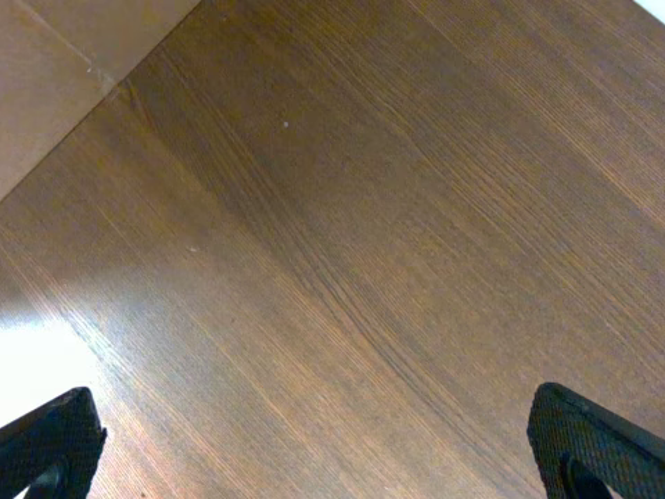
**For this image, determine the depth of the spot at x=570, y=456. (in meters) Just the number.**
0.083

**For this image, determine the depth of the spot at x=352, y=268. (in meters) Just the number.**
0.437

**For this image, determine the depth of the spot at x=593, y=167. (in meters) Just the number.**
0.431

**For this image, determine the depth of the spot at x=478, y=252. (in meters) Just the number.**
0.430

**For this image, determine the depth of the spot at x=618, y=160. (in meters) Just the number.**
0.430

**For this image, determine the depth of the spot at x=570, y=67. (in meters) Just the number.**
0.443

